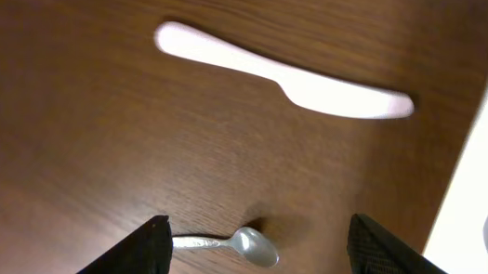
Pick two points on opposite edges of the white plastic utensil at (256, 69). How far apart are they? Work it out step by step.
Physical size ≈ 18.0 cm
Edge pixels: (155, 38), (405, 116)
Size in pixels = √((405 − 155)² + (116 − 38)²) = 262 px
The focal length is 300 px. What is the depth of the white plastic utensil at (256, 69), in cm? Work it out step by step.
Distance from the camera = focal length × physical size ÷ size in pixels = 300 × 18.0 ÷ 262 = 20.6 cm
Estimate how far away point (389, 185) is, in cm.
18.9
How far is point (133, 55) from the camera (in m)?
0.229
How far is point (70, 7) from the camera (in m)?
0.242
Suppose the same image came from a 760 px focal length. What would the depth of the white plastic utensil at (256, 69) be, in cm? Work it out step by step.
Distance from the camera = focal length × physical size ÷ size in pixels = 760 × 18.0 ÷ 262 = 52.2 cm
